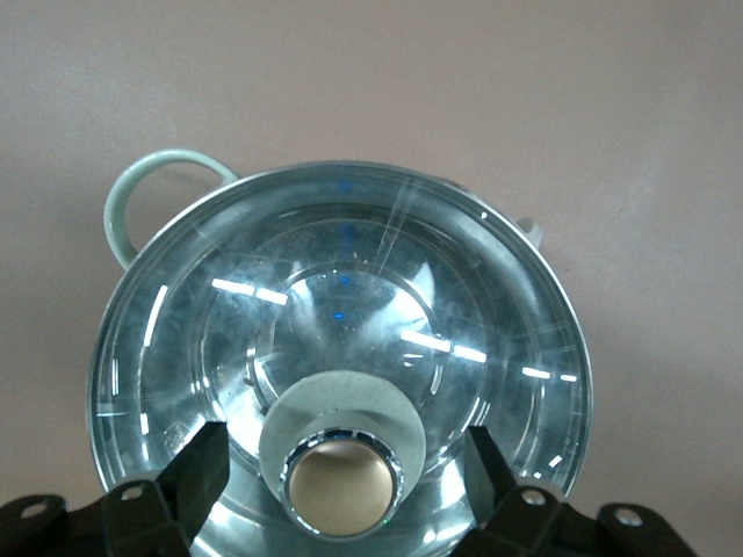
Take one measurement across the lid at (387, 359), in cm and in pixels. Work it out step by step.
Actual size ≈ 23.0 cm
Endpoints: (94, 359), (588, 359)
Size in the image = 588 - 94 = 494 px
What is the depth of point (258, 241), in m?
0.234
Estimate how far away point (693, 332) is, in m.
0.359
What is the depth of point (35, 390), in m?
0.343
